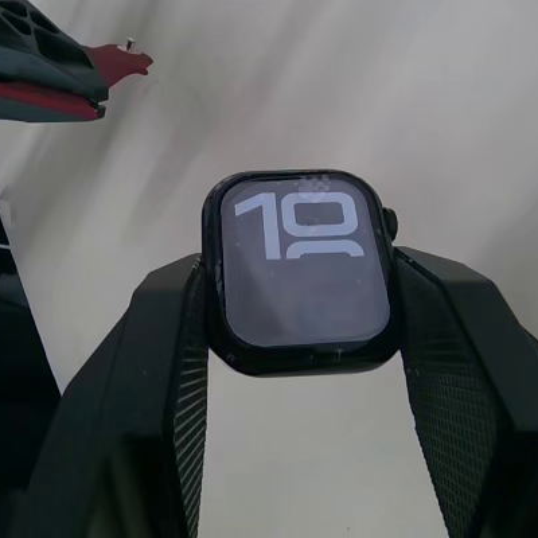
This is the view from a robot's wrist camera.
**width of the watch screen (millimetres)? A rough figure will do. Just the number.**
28

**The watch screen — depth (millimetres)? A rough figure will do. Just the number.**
92

